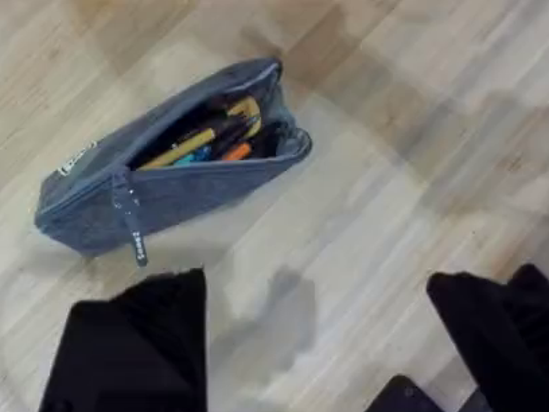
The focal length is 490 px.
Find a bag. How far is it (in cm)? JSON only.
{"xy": [108, 202], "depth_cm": 36.5}
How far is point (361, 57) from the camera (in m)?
0.485
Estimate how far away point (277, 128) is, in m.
0.431
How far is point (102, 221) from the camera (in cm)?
38.4
